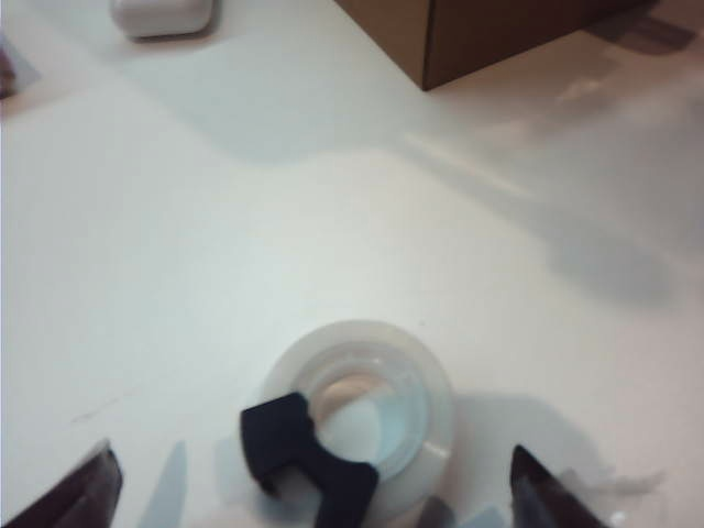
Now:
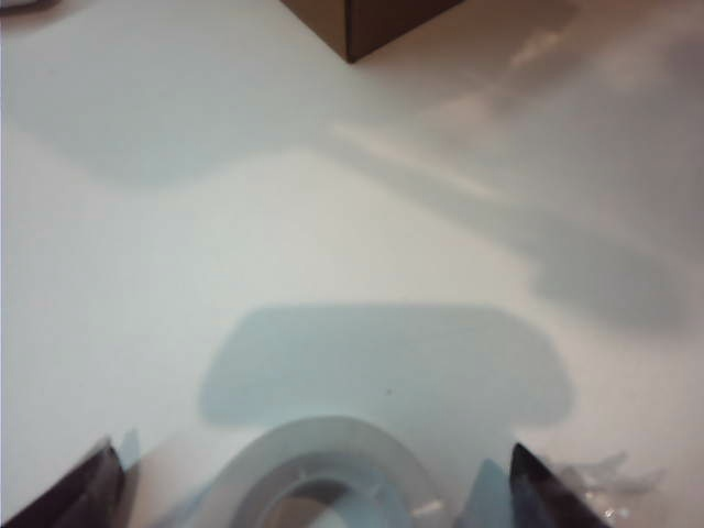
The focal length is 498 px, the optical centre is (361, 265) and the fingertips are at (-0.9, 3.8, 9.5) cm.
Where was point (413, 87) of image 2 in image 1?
[473, 112]
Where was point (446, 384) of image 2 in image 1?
[470, 326]
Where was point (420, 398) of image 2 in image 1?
[449, 332]
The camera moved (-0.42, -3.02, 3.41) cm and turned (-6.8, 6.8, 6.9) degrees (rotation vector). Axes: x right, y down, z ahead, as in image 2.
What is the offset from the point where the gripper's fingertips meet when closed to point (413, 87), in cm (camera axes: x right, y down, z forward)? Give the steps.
Match in image 1: (473, 112)
Lens distortion: small
Corrected for the turn = (473, 112) rotated by (6.8, -6.8, -6.9) degrees = (393, 39)
Shift in y = 39 - 87 = -48 px
Pixels from centre = 39 - 265 = -226 px
Depth = (focal length * move down - pixels from centre * move ahead) / shift = (498 * (-3.02) - (-226) * 3.41) / (-48) = (-1503.96 - (-770.66)) / (-48) = -733.3 / (-48) = 15.3 cm
Right of the camera = (x - centre x) * depth / focal length = (413 - 361) * 15.3 / 498 = 1.6 cm
Down from the camera = (y - centre y) * depth / focal length = (87 - 265) * 15.3 / 498 = -5.5 cm
From the fingertips = (right, down, depth) - fingertips = (1.6, -5.5, 15.3) - (-0.9, 3.8, 9.5) = (2.5, -9.3, 5.8) cm
Between the fingers? no
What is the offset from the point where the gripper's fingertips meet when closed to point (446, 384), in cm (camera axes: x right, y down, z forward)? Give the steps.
Match in image 1: (470, 326)
Lens distortion: small
Corrected for the turn = (470, 326) rotated by (6.8, -6.8, -6.9) degrees = (412, 256)
Shift in y = 256 - 384 = -128 px
Pixels from centre = 256 - 265 = -9 px
Depth = (focal length * move down - pixels from centre * move ahead) / shift = (498 * (-3.02) - (-9) * 3.41) / (-128) = (-1503.96 - (-30.69)) / (-128) = -1473.27 / (-128) = 11.5 cm
Right of the camera = (x - centre x) * depth / focal length = (446 - 361) * 11.5 / 498 = 2.0 cm
Down from the camera = (y - centre y) * depth / focal length = (384 - 265) * 11.5 / 498 = 2.7 cm
From the fingertips = (right, down, depth) - fingertips = (2.0, 2.7, 11.5) - (-0.9, 3.8, 9.5) = (2.9, -1.1, 2.0) cm
Between the fingers? no
